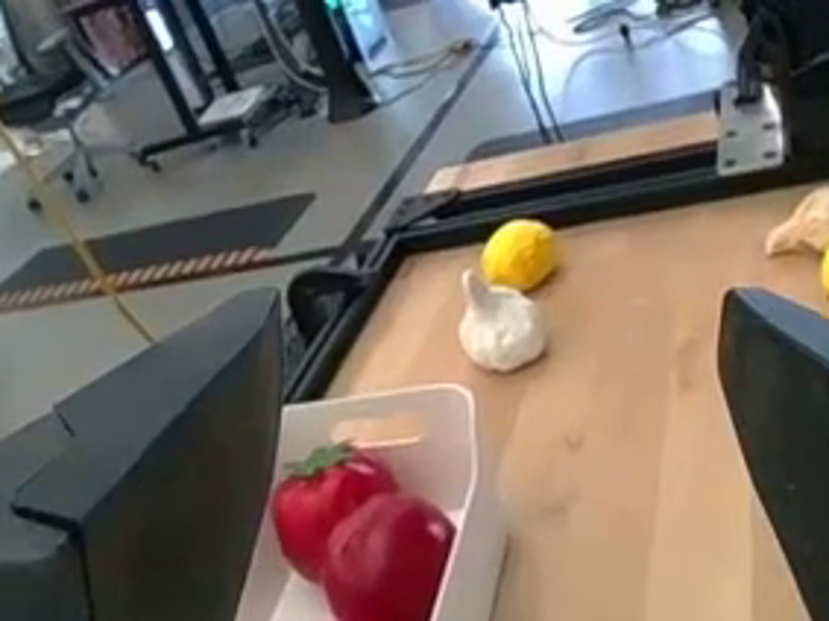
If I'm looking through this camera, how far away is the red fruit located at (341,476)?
48.9 centimeters

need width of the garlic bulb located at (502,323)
5.3 centimeters

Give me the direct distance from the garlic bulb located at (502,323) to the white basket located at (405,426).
13.6 centimeters

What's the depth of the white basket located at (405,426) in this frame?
51.1 centimeters

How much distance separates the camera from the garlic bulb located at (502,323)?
62.8 centimeters

